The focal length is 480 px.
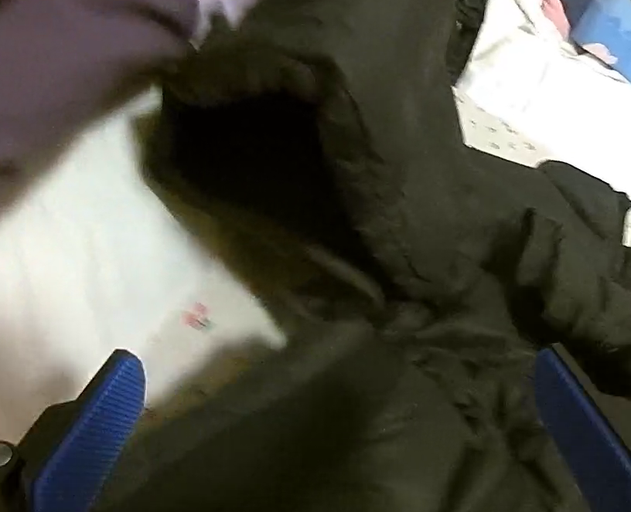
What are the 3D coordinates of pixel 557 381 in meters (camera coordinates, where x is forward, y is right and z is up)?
(0.094, 0.053, -0.029)

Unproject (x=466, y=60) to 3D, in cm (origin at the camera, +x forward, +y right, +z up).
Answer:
(59.1, 20.8, 26.8)

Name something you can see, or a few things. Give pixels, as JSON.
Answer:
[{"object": "white bed", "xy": [89, 230]}, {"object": "large black padded jacket", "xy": [383, 184]}]

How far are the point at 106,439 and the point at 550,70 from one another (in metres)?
0.801

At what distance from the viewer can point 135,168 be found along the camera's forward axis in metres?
0.195

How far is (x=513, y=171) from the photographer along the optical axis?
1.309ft

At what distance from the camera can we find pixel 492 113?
0.574 meters

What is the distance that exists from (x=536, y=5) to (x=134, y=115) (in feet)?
2.753

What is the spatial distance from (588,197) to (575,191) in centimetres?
1.6

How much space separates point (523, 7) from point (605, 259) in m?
0.565

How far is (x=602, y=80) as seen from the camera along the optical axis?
74.9 centimetres

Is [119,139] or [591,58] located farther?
[591,58]

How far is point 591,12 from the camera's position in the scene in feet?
2.490

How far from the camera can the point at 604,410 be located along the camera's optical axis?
3.03 inches

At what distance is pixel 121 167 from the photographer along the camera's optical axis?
190 millimetres

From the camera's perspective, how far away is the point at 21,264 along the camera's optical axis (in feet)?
0.493

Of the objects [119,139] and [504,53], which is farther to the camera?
[504,53]
